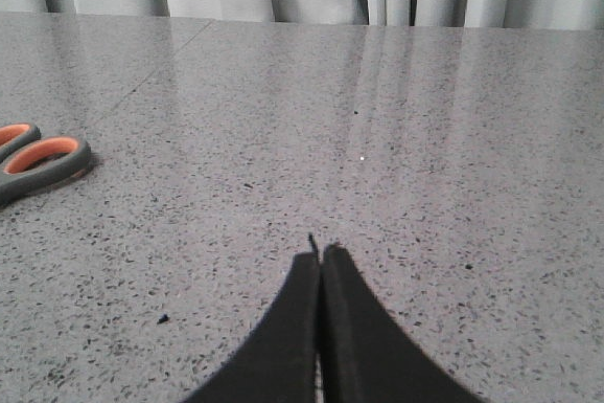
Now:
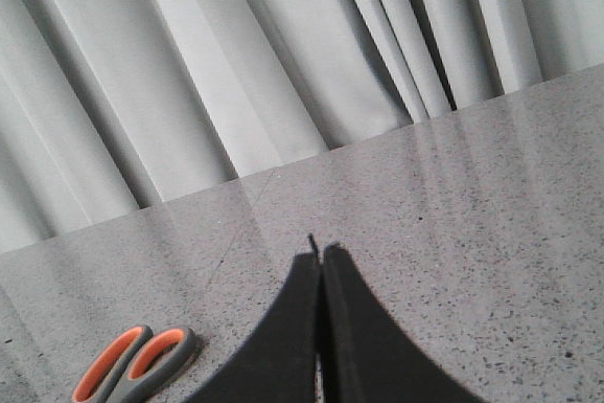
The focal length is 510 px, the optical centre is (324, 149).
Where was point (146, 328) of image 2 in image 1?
[35, 128]
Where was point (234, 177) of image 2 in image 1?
[165, 14]
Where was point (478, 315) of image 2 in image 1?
[391, 211]
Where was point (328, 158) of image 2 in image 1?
[273, 29]
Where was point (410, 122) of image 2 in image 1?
[365, 23]
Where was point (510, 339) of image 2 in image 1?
[417, 240]
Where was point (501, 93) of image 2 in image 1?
[460, 25]
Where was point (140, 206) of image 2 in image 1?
[49, 9]
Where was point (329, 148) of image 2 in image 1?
[276, 19]
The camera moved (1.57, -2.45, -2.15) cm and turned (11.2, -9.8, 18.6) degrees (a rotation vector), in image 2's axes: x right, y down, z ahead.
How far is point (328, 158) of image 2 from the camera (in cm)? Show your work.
In image 1: (273, 29)
Lens distortion: small
Corrected for the turn = (273, 29) rotated by (-11.2, 9.8, -18.6) degrees = (341, 138)
Shift in y = 138 − 158 = -20 px
Pixels from centre = 138 − 149 = -11 px
Depth = (focal length × move down − pixels from centre × move ahead) ÷ shift = (510 × (-2.45) − (-11) × (-2.15)) ÷ (-20) = (-1249.5 − 23.65) ÷ (-20) = -1273.15 ÷ (-20) = 63.7 cm
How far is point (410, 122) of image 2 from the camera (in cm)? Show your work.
In image 1: (365, 23)
Lens distortion: small
Corrected for the turn = (365, 23) rotated by (-11.2, 9.8, -18.6) degrees = (424, 102)
Shift in y = 102 − 122 = -20 px
Pixels from centre = 102 − 149 = -47 px
Depth = (focal length × move down − pixels from centre × move ahead) ÷ shift = (510 × (-2.45) − (-47) × (-2.15)) ÷ (-20) = (-1249.5 − 101.05) ÷ (-20) = -1350.55 ÷ (-20) = 67.5 cm
